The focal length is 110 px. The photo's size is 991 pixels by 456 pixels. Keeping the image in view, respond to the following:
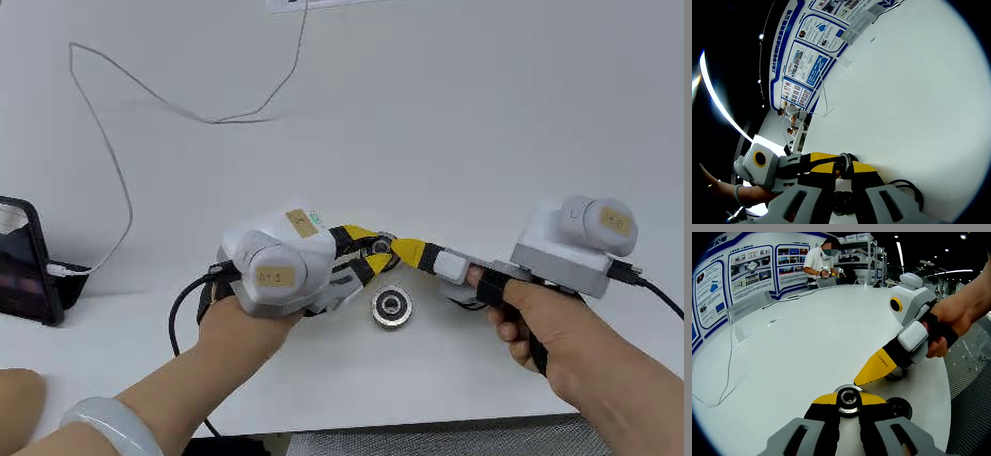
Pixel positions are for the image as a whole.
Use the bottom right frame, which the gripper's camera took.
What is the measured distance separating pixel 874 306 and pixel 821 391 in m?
0.44

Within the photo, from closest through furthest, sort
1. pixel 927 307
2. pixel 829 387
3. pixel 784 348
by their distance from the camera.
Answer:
pixel 927 307, pixel 829 387, pixel 784 348

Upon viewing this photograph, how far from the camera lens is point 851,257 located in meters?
1.89

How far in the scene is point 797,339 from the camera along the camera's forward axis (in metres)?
0.27

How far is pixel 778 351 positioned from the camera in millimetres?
230

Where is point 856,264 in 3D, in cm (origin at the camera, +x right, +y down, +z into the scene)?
(32.4, -186.7, 202.7)

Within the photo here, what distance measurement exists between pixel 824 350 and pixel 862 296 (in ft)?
1.89

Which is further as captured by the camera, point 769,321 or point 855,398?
point 769,321

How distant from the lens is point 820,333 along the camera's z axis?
0.28m

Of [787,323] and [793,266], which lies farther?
[793,266]

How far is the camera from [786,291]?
1979 mm

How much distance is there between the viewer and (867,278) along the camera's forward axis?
86.40 inches

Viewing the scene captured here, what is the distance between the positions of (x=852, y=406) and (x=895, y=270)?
6.44m

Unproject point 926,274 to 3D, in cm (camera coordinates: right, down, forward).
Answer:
(462.4, -389.3, 361.7)

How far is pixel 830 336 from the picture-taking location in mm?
273

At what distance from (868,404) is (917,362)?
0.260 ft

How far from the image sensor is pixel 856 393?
0.12 meters
